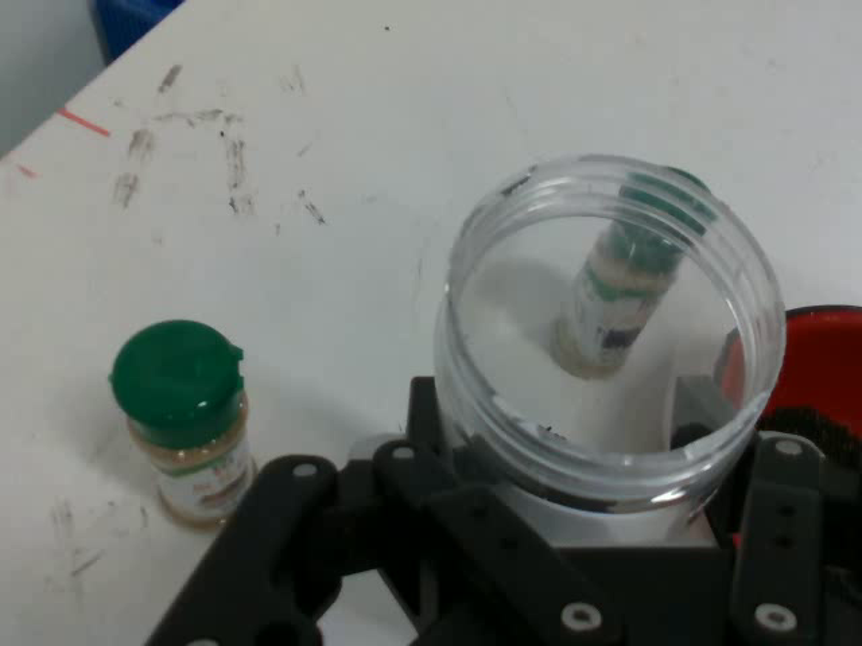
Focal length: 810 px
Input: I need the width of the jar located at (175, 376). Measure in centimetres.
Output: 3.6cm, roughly.
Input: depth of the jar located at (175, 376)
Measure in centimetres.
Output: It's about 24.5cm away.
